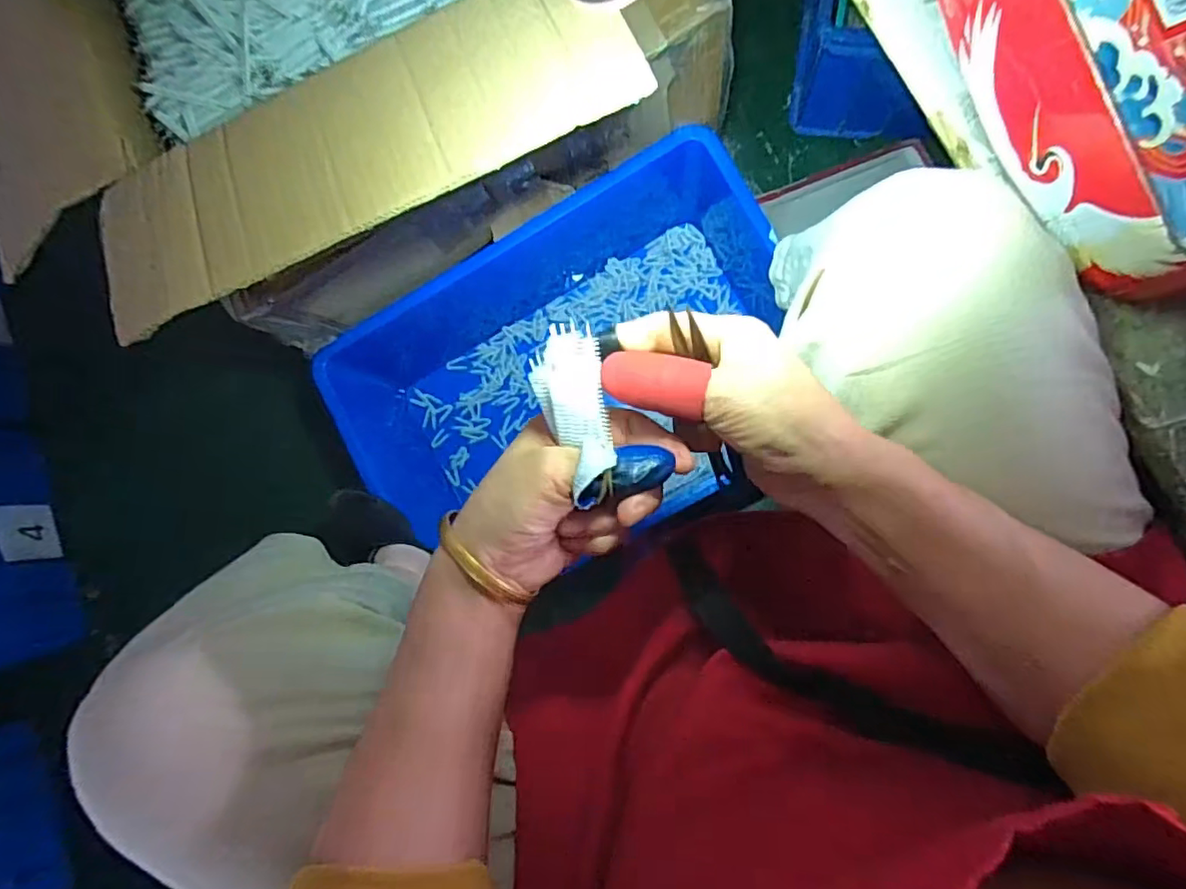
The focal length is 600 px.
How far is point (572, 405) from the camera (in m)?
0.266
